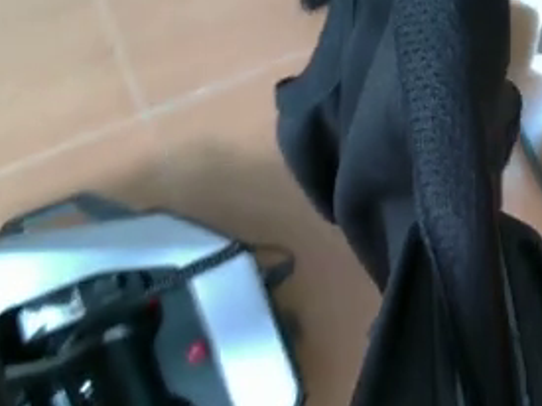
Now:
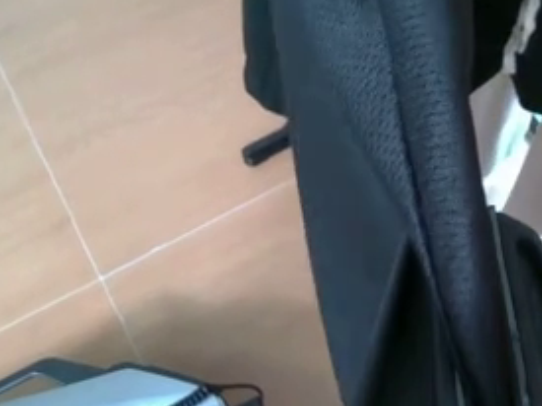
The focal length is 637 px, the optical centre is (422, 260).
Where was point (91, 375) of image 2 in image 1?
[125, 216]
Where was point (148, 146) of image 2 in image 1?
out of view
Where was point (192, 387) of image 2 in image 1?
[223, 242]
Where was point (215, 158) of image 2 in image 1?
out of view
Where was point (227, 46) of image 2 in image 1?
out of view
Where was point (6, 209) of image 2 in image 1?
[53, 28]
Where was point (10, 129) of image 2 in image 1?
out of view
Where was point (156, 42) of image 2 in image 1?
out of view
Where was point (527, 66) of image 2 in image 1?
out of view
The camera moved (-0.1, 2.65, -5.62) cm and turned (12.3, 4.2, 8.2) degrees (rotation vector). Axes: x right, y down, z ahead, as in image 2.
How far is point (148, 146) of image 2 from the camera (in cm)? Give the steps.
In image 1: out of view, so can't triangulate
Estimated depth ≈ 131.1 cm
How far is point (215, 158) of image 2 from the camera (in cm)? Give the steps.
In image 1: out of view, so can't triangulate
Estimated depth ≈ 131.7 cm
